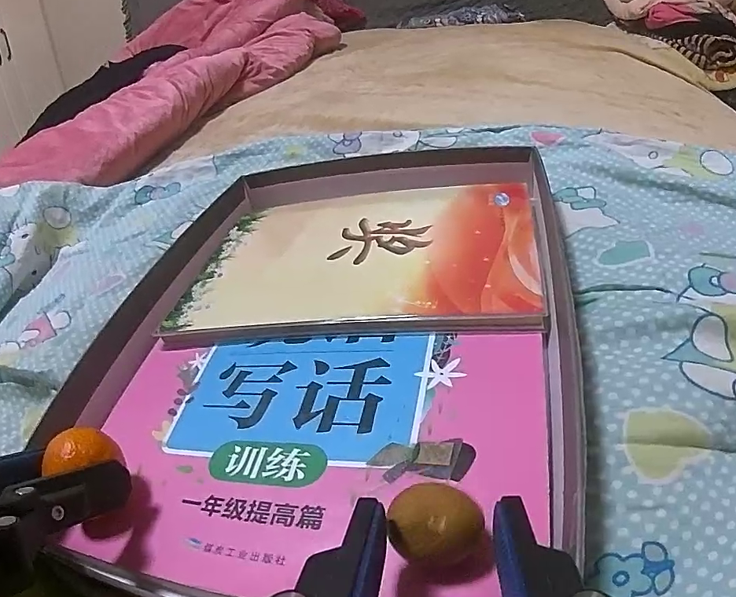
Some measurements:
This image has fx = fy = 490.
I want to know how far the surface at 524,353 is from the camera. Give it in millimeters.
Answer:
~190 millimetres
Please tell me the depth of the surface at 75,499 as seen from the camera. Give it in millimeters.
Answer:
~131 millimetres
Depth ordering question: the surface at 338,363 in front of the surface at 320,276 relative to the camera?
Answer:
yes
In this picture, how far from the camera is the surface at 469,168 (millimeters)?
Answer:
~319 millimetres
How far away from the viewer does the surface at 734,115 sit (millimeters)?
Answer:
~496 millimetres
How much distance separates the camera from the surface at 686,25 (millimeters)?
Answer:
~1025 millimetres
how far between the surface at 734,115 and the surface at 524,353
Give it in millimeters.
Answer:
~605 millimetres
